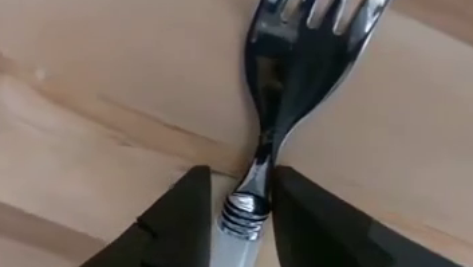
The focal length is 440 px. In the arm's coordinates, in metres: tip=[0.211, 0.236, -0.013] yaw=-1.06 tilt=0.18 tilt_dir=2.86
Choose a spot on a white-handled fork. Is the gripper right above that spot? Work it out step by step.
White-handled fork: at (283, 97)
Where the gripper would land: (246, 182)
Error right in the picture: about 0.006 m
Error up in the picture: about 0.027 m
Picture right, in the arm's axes = (cos(yaw), sin(yaw)) = (cos(-1.06), sin(-1.06)) = (0.489, -0.872)
Picture up, in the arm's axes = (-sin(yaw), cos(yaw)) = (0.872, 0.489)
Move = error right * picture right + error up * picture up = 0.006 * (0.489, -0.872) + 0.027 * (0.872, 0.489) = (0.026, 0.008) m
New position = tip + move = (0.211, 0.236) + (0.026, 0.008) = (0.237, 0.244) m
Length of the move = sqrt(0.026^2 + 0.008^2) = 0.027 m
Lined up (within 0.02 m)? 0.027 >= 0.02, so no
